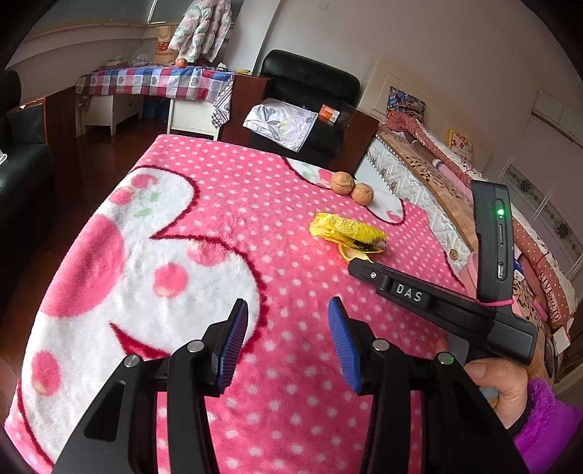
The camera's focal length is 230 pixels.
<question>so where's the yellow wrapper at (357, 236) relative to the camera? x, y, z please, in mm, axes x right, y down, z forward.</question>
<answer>(70, -12, 228)</answer>
